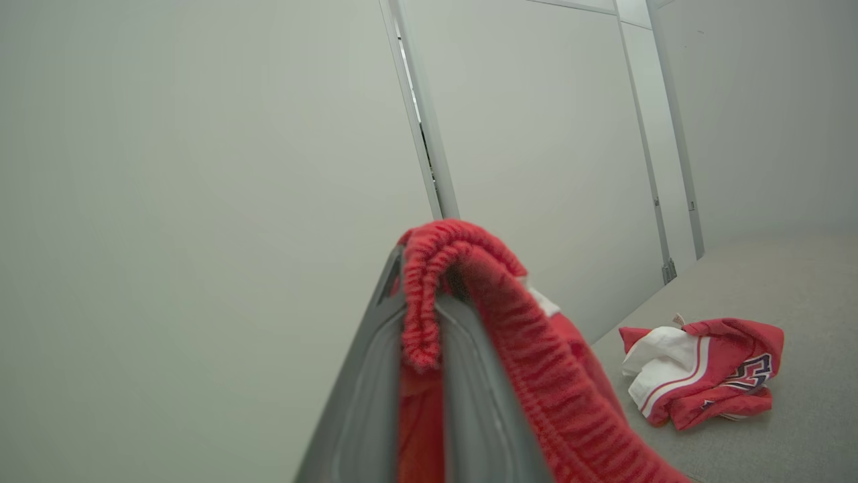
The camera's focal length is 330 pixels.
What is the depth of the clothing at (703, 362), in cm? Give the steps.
Real size ≈ 11.6 cm
Endpoints: (700, 322), (709, 418)
Apparent size = √((709 − 700)² + (418 − 322)²) = 96 px
Depth = focal length × real size ÷ apparent size = 330 × 11.6 ÷ 96 = 39.9 cm
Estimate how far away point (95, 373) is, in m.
0.434
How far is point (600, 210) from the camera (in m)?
1.094
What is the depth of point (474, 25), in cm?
82.4
